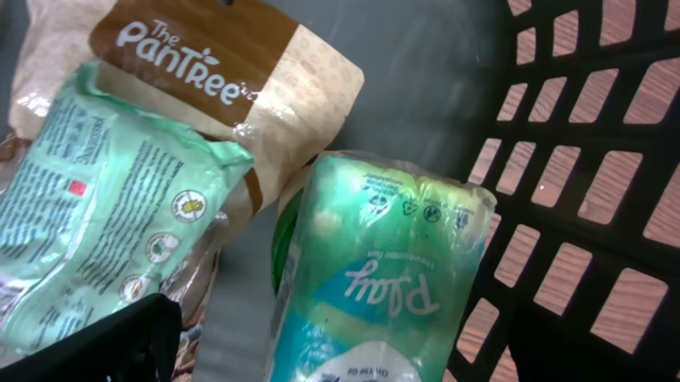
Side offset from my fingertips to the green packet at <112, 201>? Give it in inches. 3.5 in left
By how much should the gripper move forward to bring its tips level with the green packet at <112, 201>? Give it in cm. 4.8 cm
